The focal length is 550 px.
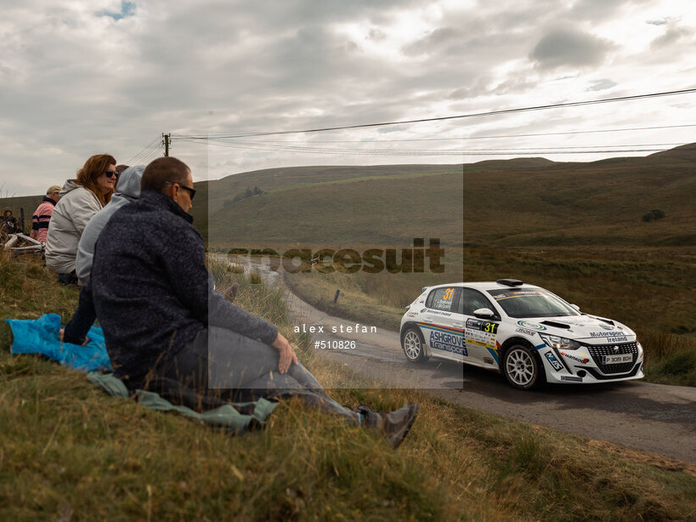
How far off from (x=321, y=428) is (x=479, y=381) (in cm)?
701

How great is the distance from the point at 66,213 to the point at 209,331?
4.17m

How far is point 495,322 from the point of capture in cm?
972

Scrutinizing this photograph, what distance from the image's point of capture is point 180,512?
2479mm

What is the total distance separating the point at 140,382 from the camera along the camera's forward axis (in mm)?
3521

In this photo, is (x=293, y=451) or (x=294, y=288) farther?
(x=294, y=288)

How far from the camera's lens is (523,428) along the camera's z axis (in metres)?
6.71

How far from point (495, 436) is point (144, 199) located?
192 inches

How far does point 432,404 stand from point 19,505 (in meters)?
5.84

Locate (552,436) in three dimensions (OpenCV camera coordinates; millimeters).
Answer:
(2361, 2025, 6391)

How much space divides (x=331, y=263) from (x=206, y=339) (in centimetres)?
3316

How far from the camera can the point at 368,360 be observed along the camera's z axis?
11246 millimetres

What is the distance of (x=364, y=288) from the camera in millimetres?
27385

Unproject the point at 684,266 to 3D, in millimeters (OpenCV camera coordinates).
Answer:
(26351, 436, 43637)

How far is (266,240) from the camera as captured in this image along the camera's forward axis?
7309 cm

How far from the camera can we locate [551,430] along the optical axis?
6871mm

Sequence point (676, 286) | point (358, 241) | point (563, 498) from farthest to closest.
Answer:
point (358, 241) > point (676, 286) > point (563, 498)

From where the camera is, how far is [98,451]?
2.76 meters

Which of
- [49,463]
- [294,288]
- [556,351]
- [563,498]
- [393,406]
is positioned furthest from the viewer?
[294,288]

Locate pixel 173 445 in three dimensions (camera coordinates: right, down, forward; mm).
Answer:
(-945, 999, 2960)

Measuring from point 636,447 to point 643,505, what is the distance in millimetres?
1799

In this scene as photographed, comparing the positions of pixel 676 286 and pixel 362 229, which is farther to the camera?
pixel 362 229
